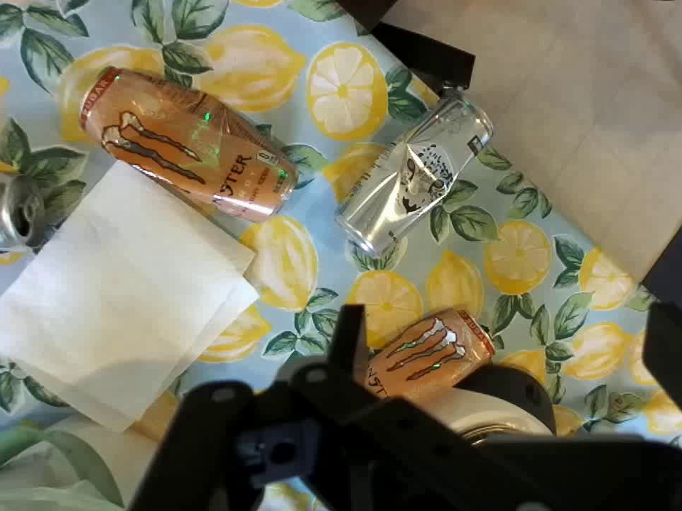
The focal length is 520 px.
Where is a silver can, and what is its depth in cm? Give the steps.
Location: (403, 187)
Edges: (351, 237), (480, 108)
Span in the image = √((480 − 351)² + (237 − 108)²) = 182 px
Real span ≈ 15.3 cm
Depth = focal length × real span ÷ span in the image = 520 × 15.3 ÷ 182 = 43.7 cm
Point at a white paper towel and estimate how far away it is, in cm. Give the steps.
Location: (131, 292)
Edges: (50, 389), (199, 213)
Span in the image = √((199 − 50)² + (389 − 213)²) = 231 px
Real span ≈ 18.7 cm
Depth = focal length × real span ÷ span in the image = 520 × 18.7 ÷ 231 = 42.1 cm
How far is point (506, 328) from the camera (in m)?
0.53
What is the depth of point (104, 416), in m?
0.44
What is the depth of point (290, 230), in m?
0.46
